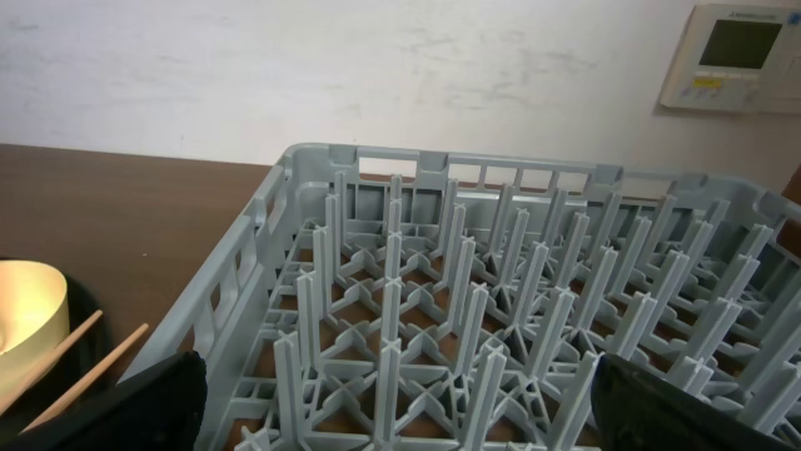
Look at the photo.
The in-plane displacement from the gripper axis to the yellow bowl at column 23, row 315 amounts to 0.284 m left and 0.118 m down.
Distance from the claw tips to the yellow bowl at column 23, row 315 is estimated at 0.353 m.
